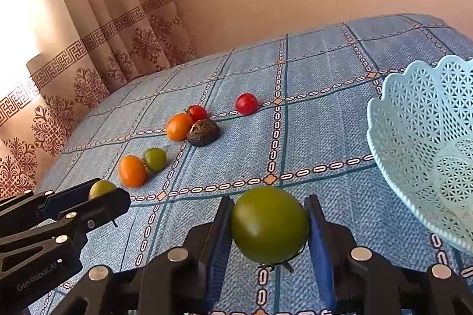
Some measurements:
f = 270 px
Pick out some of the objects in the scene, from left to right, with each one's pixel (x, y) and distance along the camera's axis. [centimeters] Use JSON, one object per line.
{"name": "red tomato", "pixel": [197, 113], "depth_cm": 36.0}
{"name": "brown dried fruit", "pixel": [204, 132], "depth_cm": 31.9}
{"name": "red tomato", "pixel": [246, 104], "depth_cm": 34.1}

